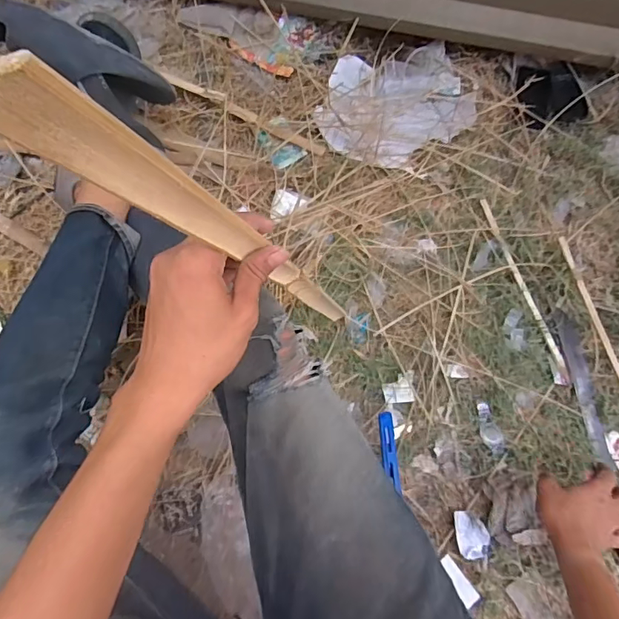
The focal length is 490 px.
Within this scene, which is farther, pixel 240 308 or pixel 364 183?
pixel 364 183

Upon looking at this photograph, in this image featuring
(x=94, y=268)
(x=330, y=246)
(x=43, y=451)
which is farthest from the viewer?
(x=330, y=246)

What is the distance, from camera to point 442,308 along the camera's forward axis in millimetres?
795

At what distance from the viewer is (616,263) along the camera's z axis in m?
0.843

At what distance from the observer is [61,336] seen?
52.8 centimetres

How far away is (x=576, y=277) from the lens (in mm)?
816

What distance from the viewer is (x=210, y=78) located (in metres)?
0.852

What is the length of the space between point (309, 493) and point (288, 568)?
7.2cm

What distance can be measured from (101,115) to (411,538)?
0.451 meters

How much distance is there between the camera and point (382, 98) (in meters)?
0.871

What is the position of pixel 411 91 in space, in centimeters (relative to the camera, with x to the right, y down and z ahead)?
(18.9, -40.8, 89.4)

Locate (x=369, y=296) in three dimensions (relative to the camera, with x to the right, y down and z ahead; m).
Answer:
(0.097, -0.024, 0.808)

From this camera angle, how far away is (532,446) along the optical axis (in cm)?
77.2

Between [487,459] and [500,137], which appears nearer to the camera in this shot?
[487,459]

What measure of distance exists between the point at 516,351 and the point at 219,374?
1.994 feet

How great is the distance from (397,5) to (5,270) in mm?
846

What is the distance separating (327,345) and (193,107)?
1.602ft

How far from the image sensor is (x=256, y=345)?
500 millimetres

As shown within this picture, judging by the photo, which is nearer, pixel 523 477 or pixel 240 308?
pixel 240 308

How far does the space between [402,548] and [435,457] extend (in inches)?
13.30

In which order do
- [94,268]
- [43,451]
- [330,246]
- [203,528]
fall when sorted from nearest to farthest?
[43,451]
[94,268]
[203,528]
[330,246]

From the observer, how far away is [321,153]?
0.850 metres

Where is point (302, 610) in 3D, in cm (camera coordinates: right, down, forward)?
(-0.8, 27.0, 46.0)
